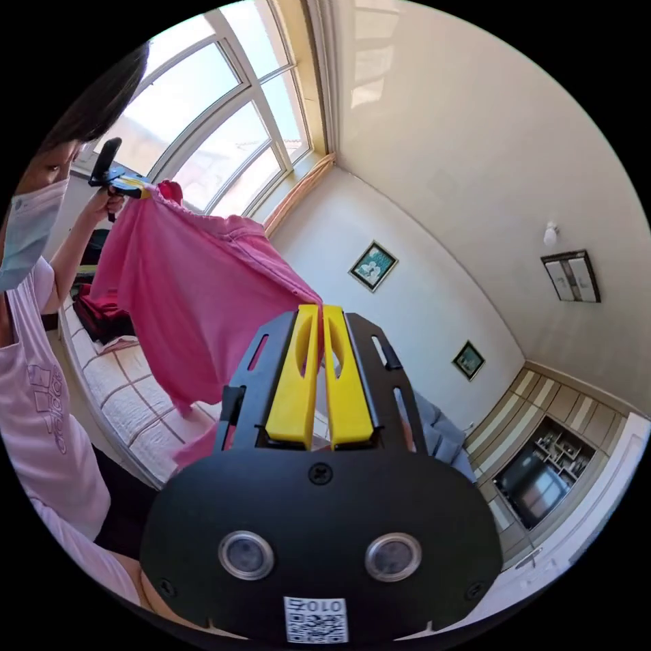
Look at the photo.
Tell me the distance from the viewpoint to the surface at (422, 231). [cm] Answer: 236.3 centimetres
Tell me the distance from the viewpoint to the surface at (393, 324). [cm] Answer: 250.5 centimetres
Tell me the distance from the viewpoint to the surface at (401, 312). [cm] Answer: 248.6 centimetres
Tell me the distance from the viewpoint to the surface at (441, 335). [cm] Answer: 246.0 centimetres
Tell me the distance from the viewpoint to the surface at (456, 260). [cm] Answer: 237.8 centimetres
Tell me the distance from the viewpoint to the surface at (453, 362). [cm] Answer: 246.5 centimetres
